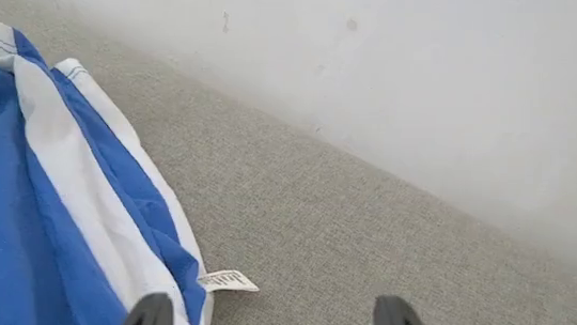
Input: Point (380, 226) vs point (300, 57), which is nearer the lens?
Output: point (380, 226)
Input: Checking: how far is point (412, 45) from my camera right now? Use millimeters.
Output: 445
Input: Camera distance of point (457, 141)? Use millimeters.
Output: 467
Input: Based on this photo, what's the distance between point (412, 45) and point (457, 141)? Use millimeters.
Output: 92
